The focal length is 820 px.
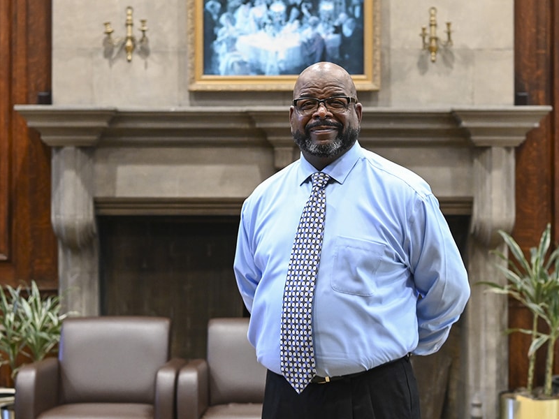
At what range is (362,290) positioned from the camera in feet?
6.16

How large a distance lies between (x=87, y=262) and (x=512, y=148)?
2.46 m

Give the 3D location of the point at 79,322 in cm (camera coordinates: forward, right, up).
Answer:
(407, -99, -56)

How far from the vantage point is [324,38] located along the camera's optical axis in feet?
15.1

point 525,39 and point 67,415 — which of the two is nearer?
point 67,415

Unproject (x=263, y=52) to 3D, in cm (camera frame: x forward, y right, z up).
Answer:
(463, -9, 88)

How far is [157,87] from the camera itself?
460cm

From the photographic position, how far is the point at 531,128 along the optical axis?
449cm

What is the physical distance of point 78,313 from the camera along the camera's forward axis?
461cm

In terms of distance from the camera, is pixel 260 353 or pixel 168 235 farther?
pixel 168 235

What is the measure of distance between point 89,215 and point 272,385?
2.79 m

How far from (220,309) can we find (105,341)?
1.07 metres

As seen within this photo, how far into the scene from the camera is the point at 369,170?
2011 mm

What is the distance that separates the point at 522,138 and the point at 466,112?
1.19 ft

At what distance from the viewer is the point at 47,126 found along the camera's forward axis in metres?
4.45

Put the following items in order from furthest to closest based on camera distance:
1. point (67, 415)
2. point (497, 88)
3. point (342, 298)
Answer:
point (497, 88) > point (67, 415) > point (342, 298)

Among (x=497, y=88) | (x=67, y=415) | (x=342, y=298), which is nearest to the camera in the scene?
(x=342, y=298)

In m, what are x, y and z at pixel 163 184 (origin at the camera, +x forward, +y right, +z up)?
(4.60, -0.65, 0.14)

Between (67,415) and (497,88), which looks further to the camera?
(497,88)

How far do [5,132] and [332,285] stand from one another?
11.3ft

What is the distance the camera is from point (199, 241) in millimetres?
4981

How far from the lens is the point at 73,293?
4.63m

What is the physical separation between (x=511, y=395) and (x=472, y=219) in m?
0.98
